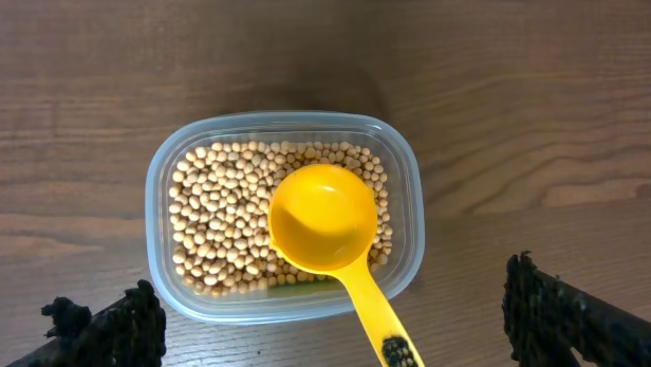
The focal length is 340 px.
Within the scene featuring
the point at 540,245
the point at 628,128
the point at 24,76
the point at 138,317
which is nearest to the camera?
the point at 138,317

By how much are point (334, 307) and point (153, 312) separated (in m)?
0.127

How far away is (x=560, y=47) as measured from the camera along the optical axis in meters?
0.331

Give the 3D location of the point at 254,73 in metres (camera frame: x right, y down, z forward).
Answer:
(-0.057, -0.088, 0.273)

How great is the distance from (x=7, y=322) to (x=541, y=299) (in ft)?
1.032

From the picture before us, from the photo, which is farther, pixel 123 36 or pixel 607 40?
pixel 607 40

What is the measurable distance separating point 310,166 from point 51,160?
190 mm

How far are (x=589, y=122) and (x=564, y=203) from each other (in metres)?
0.085

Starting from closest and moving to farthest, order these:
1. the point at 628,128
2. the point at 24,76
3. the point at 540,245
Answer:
the point at 24,76 < the point at 540,245 < the point at 628,128

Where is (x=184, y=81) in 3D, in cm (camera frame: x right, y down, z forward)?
(-10.9, -7.8, 26.3)

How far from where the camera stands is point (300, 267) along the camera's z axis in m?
0.195

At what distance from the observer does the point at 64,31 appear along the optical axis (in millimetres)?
250

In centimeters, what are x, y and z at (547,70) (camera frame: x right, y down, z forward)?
(21.1, -10.7, 32.6)

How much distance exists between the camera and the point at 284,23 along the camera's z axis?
0.924 feet

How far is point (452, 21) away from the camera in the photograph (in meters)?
0.311

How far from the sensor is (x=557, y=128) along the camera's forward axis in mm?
322

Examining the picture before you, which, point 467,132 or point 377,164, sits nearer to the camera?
point 377,164

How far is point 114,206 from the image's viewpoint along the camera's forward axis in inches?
9.73

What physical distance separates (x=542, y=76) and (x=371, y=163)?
0.214 metres

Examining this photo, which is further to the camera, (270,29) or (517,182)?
(517,182)

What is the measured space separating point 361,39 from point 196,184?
0.613ft

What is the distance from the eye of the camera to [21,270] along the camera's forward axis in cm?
23.4

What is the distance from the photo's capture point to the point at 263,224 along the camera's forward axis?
22.0 cm
